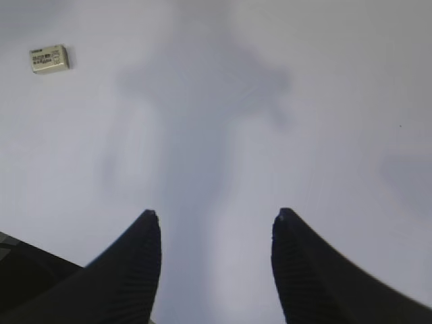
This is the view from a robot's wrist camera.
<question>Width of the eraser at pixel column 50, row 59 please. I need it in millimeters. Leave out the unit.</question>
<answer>24</answer>
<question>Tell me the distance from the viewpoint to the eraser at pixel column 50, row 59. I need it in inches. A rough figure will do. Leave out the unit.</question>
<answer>13</answer>
